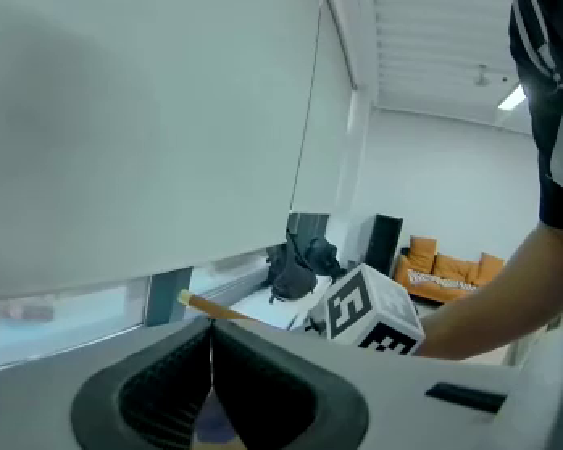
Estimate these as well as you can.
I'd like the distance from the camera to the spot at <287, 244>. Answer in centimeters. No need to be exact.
164 cm
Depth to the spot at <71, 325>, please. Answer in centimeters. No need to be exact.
62 cm
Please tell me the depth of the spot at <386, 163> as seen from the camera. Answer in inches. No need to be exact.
161 in
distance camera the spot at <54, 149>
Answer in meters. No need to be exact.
0.28 m
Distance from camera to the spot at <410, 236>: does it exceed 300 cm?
yes
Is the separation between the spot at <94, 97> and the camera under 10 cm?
no
